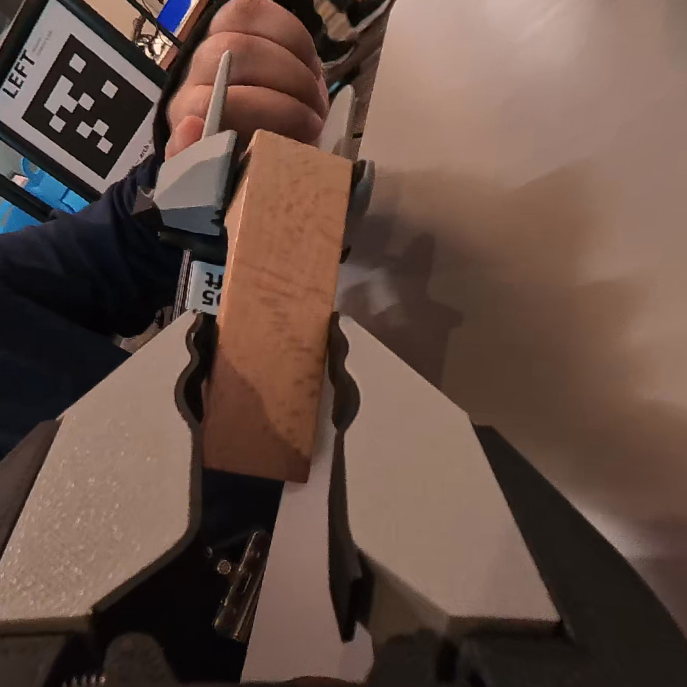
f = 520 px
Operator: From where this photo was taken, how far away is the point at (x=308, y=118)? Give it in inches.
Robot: 9.3 inches
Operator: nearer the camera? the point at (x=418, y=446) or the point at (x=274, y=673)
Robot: The point at (x=418, y=446)
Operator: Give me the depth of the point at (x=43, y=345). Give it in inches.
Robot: 16.9 inches
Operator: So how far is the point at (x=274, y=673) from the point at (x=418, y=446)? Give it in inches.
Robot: 7.1 inches
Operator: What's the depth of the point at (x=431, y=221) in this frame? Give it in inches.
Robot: 12.4 inches
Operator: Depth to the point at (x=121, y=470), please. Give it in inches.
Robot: 3.1 inches
